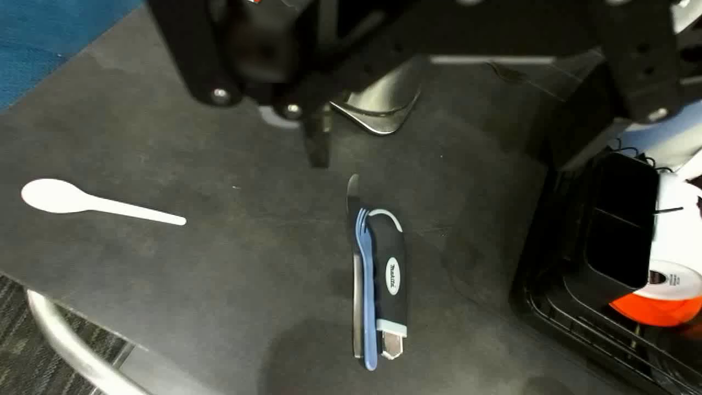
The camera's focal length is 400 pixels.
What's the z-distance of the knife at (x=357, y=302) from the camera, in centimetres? approximately 39.6 cm
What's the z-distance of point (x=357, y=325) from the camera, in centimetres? approximately 38.8 cm
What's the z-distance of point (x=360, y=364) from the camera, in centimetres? approximately 37.6 cm
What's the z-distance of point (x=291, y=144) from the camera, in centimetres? approximately 46.5 cm
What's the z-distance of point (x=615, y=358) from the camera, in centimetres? approximately 41.7 cm
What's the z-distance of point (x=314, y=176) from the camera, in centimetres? approximately 45.5 cm
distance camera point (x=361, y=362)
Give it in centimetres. approximately 37.7 cm
